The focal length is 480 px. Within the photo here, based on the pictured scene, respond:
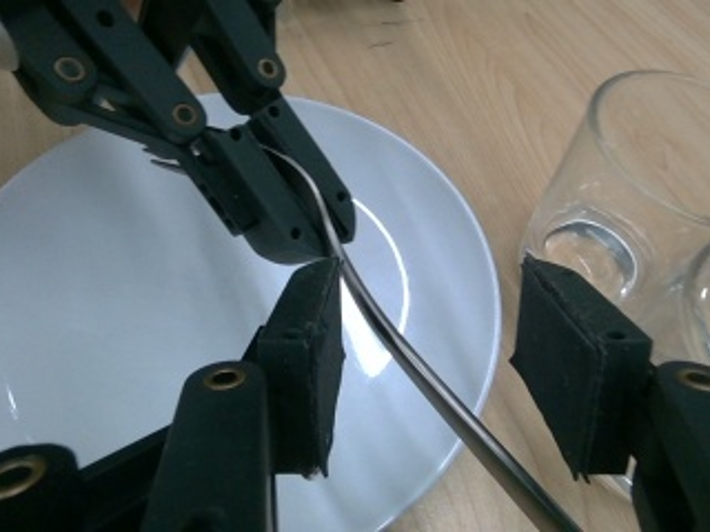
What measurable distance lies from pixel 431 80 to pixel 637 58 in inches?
6.11

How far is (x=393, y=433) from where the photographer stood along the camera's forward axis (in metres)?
0.165

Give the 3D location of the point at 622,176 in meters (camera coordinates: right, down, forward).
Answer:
(0.082, -0.028, 0.142)

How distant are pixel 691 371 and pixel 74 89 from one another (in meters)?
0.123

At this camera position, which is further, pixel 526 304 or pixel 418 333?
pixel 418 333

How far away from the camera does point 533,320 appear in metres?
0.087

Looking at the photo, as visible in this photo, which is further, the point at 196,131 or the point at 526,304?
the point at 196,131

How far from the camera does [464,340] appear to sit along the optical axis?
0.589 ft

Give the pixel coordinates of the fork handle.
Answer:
(409, 371)

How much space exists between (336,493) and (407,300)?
0.079 metres

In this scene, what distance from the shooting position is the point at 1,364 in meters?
0.170

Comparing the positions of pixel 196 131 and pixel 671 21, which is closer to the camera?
pixel 196 131

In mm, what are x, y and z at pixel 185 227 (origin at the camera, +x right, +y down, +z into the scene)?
(-72, -17, 211)

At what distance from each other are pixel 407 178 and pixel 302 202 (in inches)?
3.95

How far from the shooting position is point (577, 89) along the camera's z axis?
0.295 metres

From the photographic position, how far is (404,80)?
28.7 cm

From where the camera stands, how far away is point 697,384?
0.207 ft

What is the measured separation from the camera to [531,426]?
18.4cm
